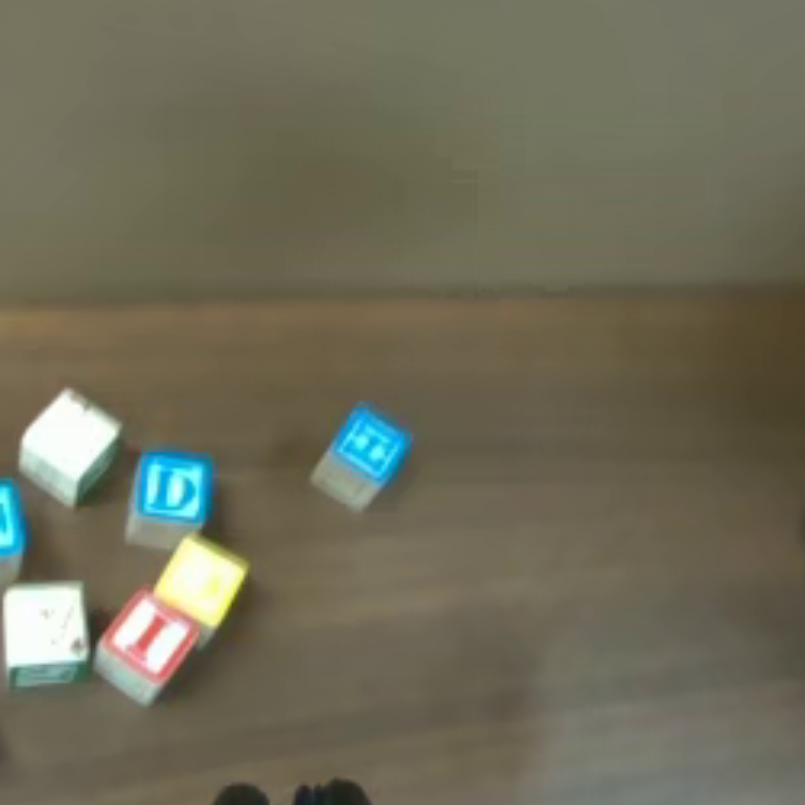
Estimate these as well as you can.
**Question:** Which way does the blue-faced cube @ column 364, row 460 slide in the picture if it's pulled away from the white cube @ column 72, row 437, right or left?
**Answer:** right

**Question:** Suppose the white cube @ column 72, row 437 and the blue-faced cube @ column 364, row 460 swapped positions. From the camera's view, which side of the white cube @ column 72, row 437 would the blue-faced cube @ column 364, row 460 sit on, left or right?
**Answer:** left

